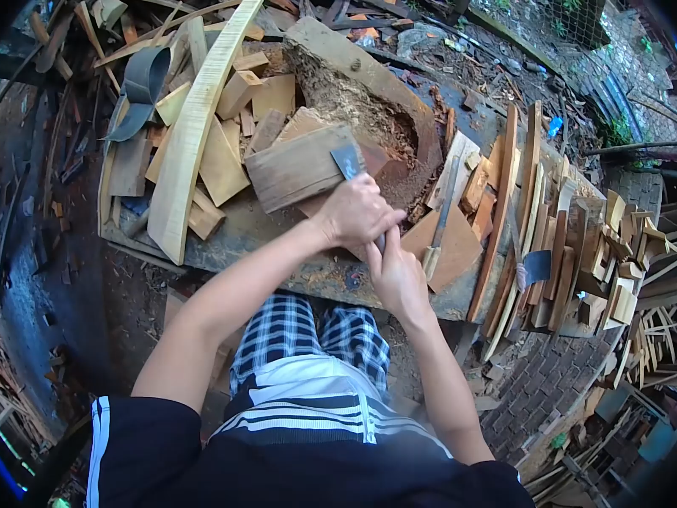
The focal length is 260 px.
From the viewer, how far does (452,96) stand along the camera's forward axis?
577mm

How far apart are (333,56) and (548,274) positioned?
82.9cm

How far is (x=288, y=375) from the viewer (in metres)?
0.372

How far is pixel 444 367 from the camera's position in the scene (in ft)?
0.995

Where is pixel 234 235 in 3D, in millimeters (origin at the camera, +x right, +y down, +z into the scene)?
(-249, -45, 590)

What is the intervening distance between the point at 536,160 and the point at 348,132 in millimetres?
637

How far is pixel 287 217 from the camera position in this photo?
0.600 metres

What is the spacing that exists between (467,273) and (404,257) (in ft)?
1.428

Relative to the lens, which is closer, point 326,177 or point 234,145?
point 326,177

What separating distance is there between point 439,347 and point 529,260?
54.0 cm

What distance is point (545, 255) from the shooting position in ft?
1.995

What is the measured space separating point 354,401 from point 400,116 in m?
0.475

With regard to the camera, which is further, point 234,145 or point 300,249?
point 234,145

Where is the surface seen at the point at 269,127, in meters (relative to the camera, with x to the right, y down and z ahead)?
(-0.134, -0.248, 0.454)

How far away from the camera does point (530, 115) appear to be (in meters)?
0.592

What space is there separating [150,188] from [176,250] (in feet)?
0.640

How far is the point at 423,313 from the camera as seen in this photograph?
0.324m

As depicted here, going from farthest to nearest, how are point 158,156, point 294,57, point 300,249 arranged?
point 158,156 > point 294,57 > point 300,249

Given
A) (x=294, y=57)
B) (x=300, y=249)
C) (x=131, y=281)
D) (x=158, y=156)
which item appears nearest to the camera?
(x=300, y=249)

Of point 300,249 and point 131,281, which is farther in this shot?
point 131,281

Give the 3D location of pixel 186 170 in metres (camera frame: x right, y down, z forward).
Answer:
(-0.323, -0.178, 0.466)

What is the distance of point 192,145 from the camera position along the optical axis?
452 millimetres

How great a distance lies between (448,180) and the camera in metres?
0.567
